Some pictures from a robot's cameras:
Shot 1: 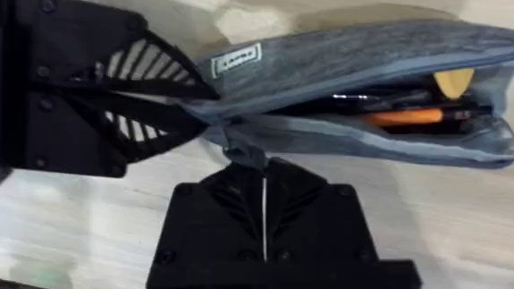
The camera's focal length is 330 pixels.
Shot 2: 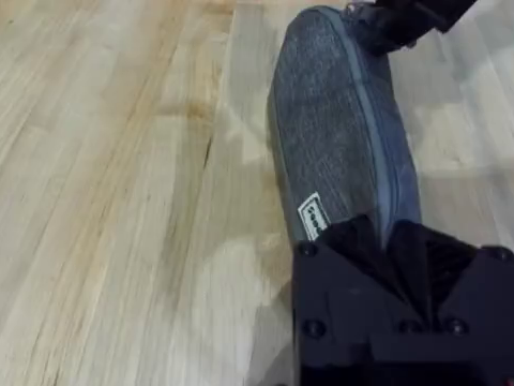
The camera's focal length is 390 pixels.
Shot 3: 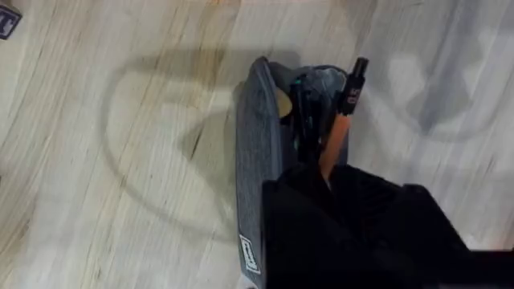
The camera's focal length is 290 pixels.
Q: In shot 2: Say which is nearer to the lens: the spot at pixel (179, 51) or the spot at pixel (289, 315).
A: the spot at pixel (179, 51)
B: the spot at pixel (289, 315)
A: B: the spot at pixel (289, 315)
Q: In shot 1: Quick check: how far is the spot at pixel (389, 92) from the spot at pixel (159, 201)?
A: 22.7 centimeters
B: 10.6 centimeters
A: A: 22.7 centimeters
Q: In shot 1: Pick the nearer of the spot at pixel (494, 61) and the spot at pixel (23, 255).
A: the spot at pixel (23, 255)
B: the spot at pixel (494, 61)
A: B: the spot at pixel (494, 61)
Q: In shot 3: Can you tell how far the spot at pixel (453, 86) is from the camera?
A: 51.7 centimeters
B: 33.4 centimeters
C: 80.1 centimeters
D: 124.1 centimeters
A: B: 33.4 centimeters
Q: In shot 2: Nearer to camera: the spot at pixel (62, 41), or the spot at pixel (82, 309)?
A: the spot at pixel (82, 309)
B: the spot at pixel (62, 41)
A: A: the spot at pixel (82, 309)
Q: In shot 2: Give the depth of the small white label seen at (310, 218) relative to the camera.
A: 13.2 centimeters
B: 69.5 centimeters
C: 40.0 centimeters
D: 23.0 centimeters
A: D: 23.0 centimeters
